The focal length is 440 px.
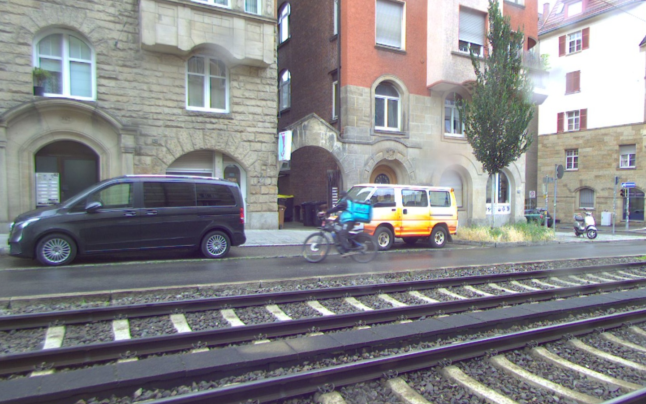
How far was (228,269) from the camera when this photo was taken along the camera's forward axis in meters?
8.97

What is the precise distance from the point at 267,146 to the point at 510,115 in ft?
29.2

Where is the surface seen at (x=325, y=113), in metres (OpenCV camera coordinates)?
(0.13, -3.70, 19.34)

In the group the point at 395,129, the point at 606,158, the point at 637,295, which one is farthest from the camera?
the point at 606,158

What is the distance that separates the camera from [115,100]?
46.4 feet

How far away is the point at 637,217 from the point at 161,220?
115 ft

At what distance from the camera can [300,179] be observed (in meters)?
21.9

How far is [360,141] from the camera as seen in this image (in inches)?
715

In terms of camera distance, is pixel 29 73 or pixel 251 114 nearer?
pixel 29 73

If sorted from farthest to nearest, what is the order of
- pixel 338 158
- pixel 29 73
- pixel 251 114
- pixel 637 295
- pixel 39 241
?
1. pixel 338 158
2. pixel 251 114
3. pixel 29 73
4. pixel 39 241
5. pixel 637 295

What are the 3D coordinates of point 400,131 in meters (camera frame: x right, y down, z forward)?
(3.41, -2.95, 19.07)

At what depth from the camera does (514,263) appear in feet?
32.9

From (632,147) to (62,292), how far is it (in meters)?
37.6

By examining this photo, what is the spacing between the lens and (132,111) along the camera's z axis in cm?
1439

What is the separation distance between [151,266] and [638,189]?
3594cm

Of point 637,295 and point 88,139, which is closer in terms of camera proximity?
point 637,295

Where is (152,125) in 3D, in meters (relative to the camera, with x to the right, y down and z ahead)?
(-5.42, -2.36, 14.65)

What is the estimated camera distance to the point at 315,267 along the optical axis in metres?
9.43

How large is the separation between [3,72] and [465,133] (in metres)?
15.0

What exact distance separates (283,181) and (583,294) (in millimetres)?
18422

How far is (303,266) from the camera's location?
1051 centimetres

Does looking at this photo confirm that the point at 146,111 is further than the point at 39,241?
Yes

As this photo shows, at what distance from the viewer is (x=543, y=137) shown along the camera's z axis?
3925 cm
